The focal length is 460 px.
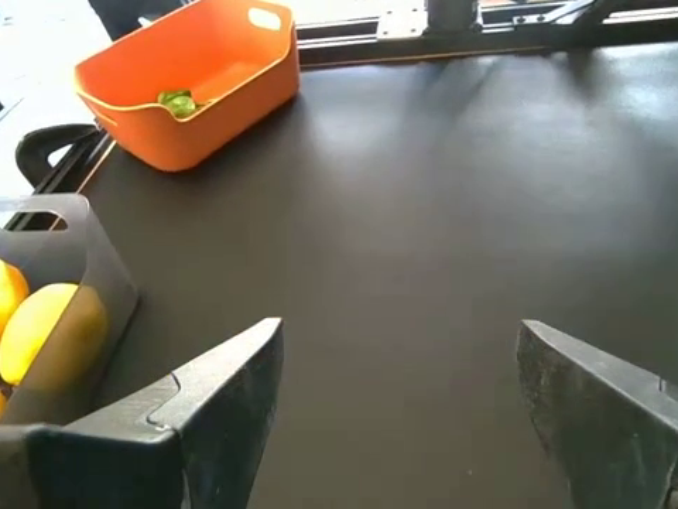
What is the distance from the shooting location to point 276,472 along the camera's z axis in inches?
9.44

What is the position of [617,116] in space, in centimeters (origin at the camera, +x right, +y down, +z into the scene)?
(23.8, -11.7, 37.6)

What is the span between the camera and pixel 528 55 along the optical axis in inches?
18.07

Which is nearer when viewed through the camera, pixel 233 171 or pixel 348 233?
pixel 348 233

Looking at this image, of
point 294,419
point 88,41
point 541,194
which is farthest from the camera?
point 88,41

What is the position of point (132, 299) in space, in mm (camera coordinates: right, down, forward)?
(-144, 31, 325)

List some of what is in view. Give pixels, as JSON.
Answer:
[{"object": "grey basket", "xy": [62, 275]}]

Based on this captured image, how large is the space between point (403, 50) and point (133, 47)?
278 mm

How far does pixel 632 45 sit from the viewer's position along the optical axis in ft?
1.444

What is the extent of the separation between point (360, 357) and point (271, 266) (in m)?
0.102

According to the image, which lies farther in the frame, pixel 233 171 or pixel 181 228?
pixel 233 171

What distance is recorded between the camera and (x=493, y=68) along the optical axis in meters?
0.454

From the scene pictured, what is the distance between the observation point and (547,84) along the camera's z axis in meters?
0.423

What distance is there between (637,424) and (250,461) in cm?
6.5

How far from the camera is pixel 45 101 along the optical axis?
2.372m

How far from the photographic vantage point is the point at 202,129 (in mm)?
409

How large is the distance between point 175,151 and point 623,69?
1.377 ft

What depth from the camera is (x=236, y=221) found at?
376 mm
